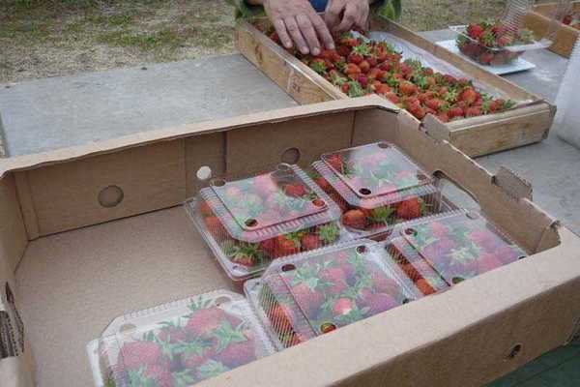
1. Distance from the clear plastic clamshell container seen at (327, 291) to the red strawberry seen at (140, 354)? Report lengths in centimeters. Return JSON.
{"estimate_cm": 20.5}
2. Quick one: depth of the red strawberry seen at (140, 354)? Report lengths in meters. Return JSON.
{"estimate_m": 0.859}
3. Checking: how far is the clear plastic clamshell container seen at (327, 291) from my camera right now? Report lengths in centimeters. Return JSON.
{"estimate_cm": 91.7}
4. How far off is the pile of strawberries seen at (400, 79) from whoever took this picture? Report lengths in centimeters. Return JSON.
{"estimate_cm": 136.6}
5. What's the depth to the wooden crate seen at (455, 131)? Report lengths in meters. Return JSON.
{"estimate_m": 1.192}
